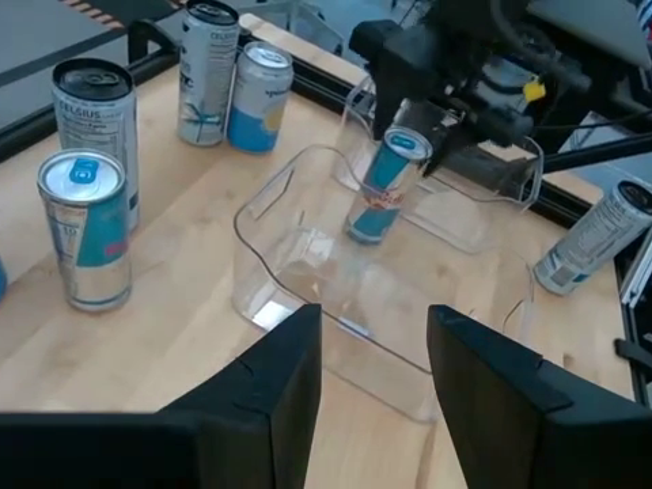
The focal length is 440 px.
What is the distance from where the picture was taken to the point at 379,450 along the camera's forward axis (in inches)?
14.59

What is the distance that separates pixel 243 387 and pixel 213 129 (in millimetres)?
518

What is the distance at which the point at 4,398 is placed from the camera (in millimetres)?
319

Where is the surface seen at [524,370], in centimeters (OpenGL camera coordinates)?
(3.2, -2.0, -6.8)

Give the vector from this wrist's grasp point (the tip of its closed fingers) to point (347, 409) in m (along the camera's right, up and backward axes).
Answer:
(0.005, -0.126, -0.277)

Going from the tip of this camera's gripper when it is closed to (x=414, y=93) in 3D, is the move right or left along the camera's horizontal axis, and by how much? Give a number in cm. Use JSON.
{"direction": "right", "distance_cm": 5.7}

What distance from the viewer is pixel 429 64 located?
1.127 ft

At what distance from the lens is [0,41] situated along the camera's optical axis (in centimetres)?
198.6

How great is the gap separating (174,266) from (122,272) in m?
0.072

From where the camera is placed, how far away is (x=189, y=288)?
422mm

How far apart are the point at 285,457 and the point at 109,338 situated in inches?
13.78

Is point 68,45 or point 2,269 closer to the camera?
point 2,269

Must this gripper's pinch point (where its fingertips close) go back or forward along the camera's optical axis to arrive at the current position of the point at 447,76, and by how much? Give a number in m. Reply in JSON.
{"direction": "forward", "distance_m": 0.243}

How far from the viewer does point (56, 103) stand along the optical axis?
0.325 metres

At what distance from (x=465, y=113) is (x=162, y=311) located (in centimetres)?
32.2

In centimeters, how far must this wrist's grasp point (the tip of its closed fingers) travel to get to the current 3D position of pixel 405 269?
42.2

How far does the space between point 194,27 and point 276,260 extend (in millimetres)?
249

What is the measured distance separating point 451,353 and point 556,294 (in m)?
0.573

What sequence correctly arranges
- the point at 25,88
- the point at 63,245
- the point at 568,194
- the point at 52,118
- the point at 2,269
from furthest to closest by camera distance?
1. the point at 25,88
2. the point at 568,194
3. the point at 52,118
4. the point at 2,269
5. the point at 63,245

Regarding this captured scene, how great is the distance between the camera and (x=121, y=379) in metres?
0.350

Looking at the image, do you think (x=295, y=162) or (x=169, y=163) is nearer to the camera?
(x=169, y=163)

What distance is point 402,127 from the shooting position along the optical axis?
46.5 cm

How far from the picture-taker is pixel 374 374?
0.417 m

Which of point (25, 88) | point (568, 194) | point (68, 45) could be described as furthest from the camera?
point (68, 45)

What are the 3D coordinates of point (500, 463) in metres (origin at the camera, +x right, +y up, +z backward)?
(0.028, -0.035, -0.068)

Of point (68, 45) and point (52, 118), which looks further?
point (68, 45)

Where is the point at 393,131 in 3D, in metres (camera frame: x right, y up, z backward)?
(0.071, 0.119, -0.460)
